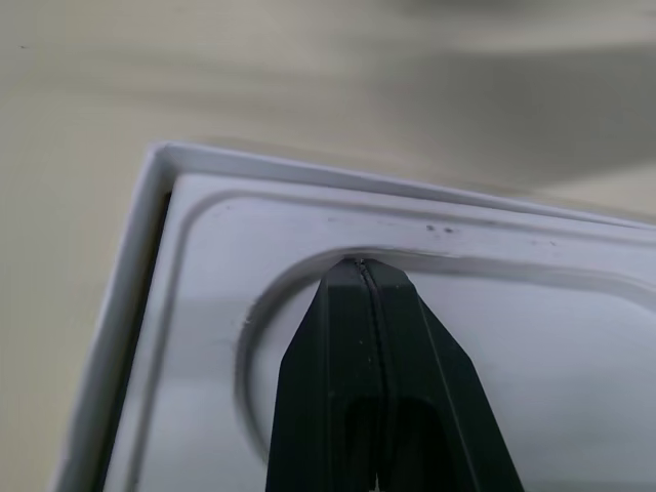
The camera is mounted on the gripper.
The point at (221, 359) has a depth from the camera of 8 cm.
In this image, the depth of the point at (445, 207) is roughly 11 cm.
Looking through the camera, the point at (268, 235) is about 10 cm away.
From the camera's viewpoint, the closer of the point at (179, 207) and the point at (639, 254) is the point at (179, 207).
